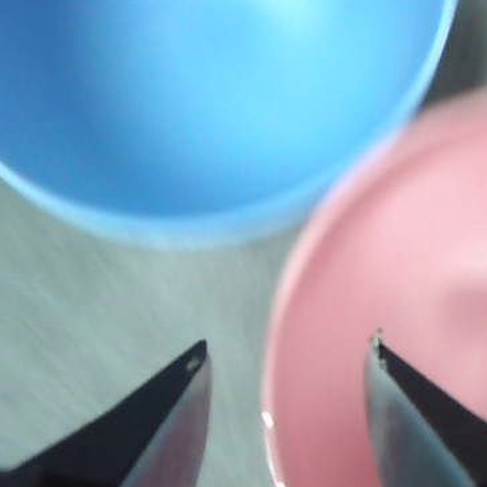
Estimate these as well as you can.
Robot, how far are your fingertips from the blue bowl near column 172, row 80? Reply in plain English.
That's about 13.3 centimetres.
